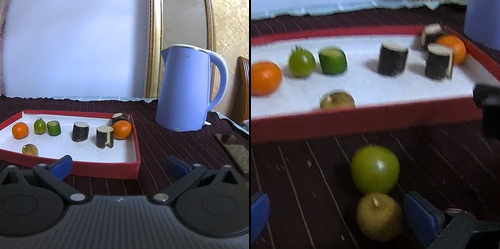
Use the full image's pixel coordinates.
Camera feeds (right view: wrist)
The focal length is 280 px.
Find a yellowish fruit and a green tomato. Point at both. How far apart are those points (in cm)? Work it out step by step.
Yellowish fruit: pixel (337, 100), depth: about 24.1 cm
Green tomato: pixel (302, 62), depth: about 31.3 cm
Offset across the image: about 6.6 cm
Depth offset = 31.3 - 24.1 = 7.2 cm
Total distance = sqrt(offset across the image^2 + depth offset^2) = sqrt(6.6^2 + 7.2^2) = 9.8 cm
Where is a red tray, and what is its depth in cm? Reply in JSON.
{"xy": [302, 126], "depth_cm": 22.5}
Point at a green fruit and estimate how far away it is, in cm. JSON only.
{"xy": [374, 168], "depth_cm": 17.5}
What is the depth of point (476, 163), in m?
0.205
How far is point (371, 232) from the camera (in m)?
0.150
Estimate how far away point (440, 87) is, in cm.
29.9
